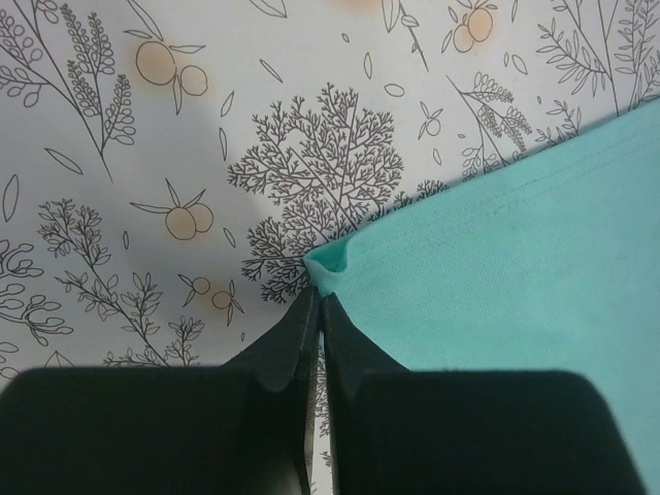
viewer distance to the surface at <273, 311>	14.9 centimetres
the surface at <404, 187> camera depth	14.8 centimetres
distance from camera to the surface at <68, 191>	11.9 centimetres
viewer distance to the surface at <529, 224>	16.7 centimetres
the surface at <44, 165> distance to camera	11.5 centimetres
